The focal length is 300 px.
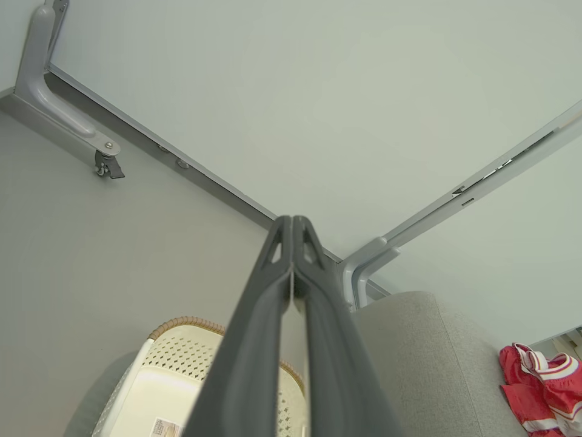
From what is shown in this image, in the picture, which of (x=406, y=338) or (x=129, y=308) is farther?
(x=406, y=338)

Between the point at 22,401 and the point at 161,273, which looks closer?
the point at 22,401

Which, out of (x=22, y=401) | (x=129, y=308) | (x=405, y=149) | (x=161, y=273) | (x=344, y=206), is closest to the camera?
(x=22, y=401)

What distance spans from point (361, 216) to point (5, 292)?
781 millimetres

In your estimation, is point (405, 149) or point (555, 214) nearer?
point (405, 149)

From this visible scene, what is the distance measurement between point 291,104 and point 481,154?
19.14 inches

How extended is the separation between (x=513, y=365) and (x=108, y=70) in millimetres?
1016

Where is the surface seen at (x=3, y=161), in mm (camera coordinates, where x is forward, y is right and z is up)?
(508, -527, 104)

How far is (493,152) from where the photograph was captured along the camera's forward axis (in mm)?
730

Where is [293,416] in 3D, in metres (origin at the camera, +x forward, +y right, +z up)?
(0.484, 0.005, -0.320)

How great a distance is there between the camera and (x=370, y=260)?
971 mm

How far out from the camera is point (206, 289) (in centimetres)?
65.9

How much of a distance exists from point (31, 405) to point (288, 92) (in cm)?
67.9

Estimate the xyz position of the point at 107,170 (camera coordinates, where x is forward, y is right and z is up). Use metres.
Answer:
(0.611, -0.387, 0.102)

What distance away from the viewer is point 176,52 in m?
0.591

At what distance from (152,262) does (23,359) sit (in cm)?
25.6

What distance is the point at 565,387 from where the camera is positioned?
18.67 inches

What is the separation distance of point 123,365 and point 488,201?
3.065 ft

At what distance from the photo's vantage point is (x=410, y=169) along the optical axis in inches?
30.09

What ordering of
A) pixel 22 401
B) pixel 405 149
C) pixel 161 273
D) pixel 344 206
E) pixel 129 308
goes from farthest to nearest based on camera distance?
pixel 344 206 > pixel 405 149 > pixel 161 273 > pixel 129 308 > pixel 22 401

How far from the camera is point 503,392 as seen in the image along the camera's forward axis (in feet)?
1.751

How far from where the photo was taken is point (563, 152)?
724mm

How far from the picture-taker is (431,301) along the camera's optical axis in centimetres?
65.8
